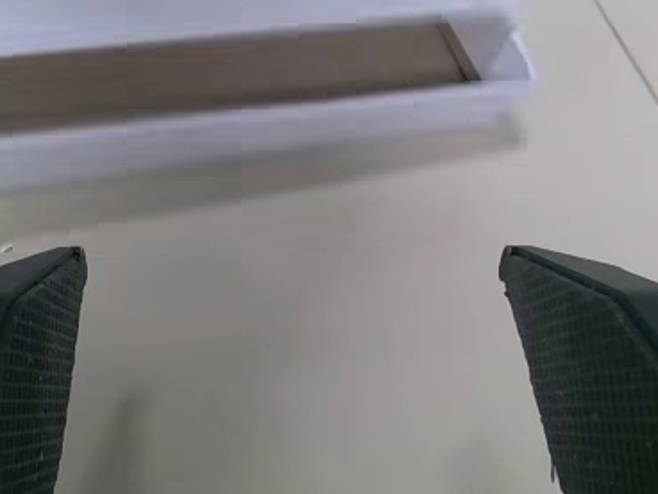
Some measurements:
I want to know how far the spot at (x=530, y=360) is from the camera.
Options: 1.0 centimeters | 4.7 centimeters | 2.2 centimeters | 10.1 centimeters
10.1 centimeters

Distance of the spot at (x=624, y=301) from the lens?
Options: 4.0 centimeters | 8.0 centimeters | 5.7 centimeters | 2.9 centimeters
8.0 centimeters

Camera-to-spot at (x=655, y=306) range?
Options: 7.9 centimeters | 21.2 centimeters | 12.9 centimeters | 34.9 centimeters
7.9 centimeters

Estimate how far from the lens the spot at (x=47, y=373) is.
Options: 4.3 centimeters | 14.7 centimeters | 2.3 centimeters | 8.0 centimeters
8.0 centimeters

Work out how far the spot at (x=530, y=360) is from the spot at (x=655, y=306).
Options: 2.5 centimeters | 5.4 centimeters | 3.7 centimeters
2.5 centimeters

Depth estimate for the spot at (x=38, y=262), please.
Options: 8.9 centimeters | 4.2 centimeters
8.9 centimeters

Compute the depth of the spot at (x=526, y=269) in camera coordinates.
Options: 4.6 centimeters | 1.0 centimeters | 2.1 centimeters | 10.0 centimeters
10.0 centimeters

Estimate the distance between the camera and the spot at (x=548, y=353).
Options: 9.5 centimeters | 19.5 centimeters | 81.8 centimeters | 39.9 centimeters
9.5 centimeters

